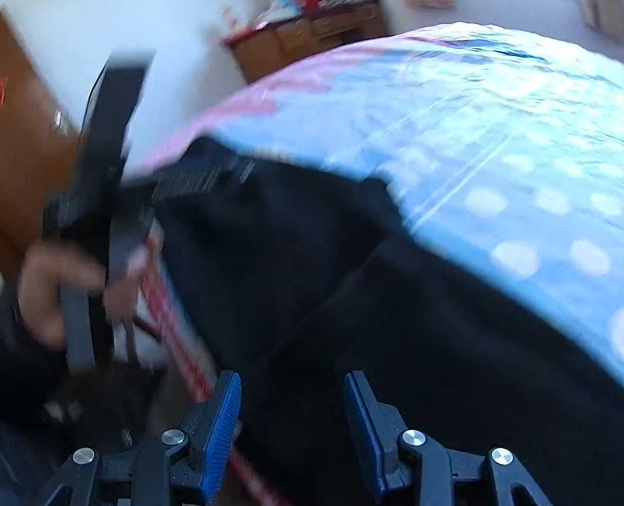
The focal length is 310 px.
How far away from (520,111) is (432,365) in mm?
337

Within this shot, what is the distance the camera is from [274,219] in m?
0.25

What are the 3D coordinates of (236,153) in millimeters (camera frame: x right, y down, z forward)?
(-93, -129, 375)

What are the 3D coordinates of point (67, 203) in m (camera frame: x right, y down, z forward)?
(-0.160, -0.040, 0.158)

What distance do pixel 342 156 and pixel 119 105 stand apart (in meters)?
0.20

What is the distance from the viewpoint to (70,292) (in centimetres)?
18.1

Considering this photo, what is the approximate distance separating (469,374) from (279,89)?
585mm

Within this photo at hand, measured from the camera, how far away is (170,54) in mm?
1638

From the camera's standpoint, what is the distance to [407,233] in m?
0.20

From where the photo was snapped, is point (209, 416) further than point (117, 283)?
No

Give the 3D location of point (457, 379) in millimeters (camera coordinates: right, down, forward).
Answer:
(72, 58, 130)

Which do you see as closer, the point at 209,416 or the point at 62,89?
the point at 209,416

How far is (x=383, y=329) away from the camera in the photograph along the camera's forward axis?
16.0 centimetres

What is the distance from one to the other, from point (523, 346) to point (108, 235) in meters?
0.28

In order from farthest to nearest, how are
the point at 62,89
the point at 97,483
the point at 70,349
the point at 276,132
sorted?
the point at 62,89
the point at 276,132
the point at 70,349
the point at 97,483

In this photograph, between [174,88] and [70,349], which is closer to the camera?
[70,349]

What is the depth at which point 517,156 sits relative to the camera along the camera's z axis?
0.733 ft

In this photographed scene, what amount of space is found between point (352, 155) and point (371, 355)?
0.661 feet

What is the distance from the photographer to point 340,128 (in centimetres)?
34.6

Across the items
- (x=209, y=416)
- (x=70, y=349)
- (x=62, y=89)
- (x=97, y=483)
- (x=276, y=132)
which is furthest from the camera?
(x=62, y=89)

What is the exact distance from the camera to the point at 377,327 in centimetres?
16.2

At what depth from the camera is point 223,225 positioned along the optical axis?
269 millimetres

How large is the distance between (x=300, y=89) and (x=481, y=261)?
496 millimetres
